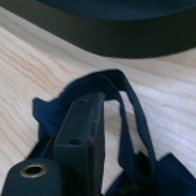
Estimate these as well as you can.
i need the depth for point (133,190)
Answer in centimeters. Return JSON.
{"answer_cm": 12.4}
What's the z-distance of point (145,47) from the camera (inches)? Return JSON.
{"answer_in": 7.0}
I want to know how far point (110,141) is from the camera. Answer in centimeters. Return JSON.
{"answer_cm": 16.1}
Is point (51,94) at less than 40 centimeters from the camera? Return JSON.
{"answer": true}
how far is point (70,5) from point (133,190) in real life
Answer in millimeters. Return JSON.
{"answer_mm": 154}
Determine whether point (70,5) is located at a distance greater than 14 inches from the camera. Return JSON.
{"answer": false}
